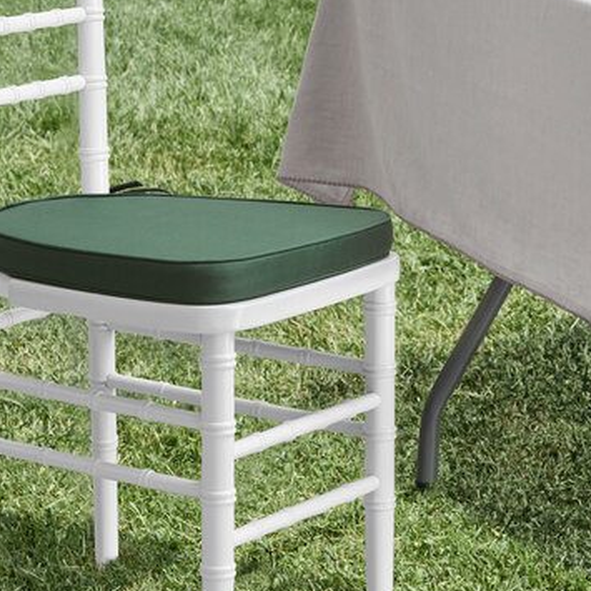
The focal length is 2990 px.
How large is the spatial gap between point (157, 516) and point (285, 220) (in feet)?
3.65

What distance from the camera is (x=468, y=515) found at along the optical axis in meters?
4.92

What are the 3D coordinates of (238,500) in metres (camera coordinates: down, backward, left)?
(0.35, -5.13, 0.10)

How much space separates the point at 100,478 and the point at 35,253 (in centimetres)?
63

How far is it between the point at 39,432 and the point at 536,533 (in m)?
1.04

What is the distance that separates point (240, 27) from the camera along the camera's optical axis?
33.9ft

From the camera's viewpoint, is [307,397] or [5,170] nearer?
[307,397]

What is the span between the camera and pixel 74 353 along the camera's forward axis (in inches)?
230

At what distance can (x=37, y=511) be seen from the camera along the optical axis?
4.91 m

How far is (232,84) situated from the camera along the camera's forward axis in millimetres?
9122

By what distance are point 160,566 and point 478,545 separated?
511 millimetres

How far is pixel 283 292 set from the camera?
3.65m

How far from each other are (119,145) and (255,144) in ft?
1.26

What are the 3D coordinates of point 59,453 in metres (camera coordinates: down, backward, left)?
(0.21, -3.92, 0.31)

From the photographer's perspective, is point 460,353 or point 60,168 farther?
point 60,168

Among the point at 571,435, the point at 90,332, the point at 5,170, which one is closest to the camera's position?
the point at 90,332

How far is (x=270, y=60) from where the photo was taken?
9651 millimetres

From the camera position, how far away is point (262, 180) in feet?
25.4

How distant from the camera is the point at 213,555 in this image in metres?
3.72

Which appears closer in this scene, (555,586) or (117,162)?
(555,586)

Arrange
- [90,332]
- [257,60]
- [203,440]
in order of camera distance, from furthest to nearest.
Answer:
[257,60], [90,332], [203,440]

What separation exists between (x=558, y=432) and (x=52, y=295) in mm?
1916

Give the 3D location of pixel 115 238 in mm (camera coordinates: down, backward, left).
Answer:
(-70, -3699, 223)
